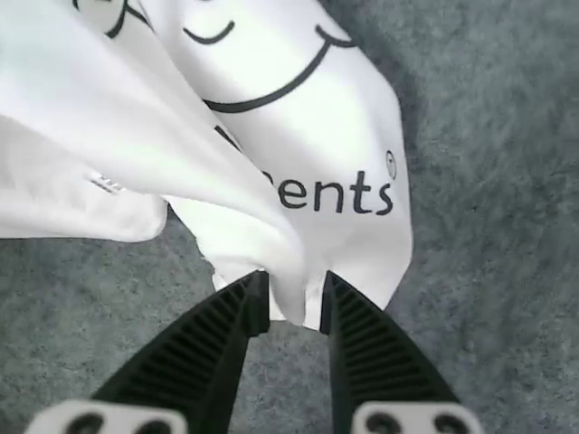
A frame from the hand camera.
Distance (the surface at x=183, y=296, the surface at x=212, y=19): 135 mm.
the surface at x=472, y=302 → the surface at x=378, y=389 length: 160 mm.
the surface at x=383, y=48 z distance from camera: 172 mm.
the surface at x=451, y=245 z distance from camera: 209 mm.
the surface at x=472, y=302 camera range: 223 mm.
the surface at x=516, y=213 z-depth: 203 mm.
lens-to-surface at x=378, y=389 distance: 84 mm.
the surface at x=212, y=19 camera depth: 150 mm.
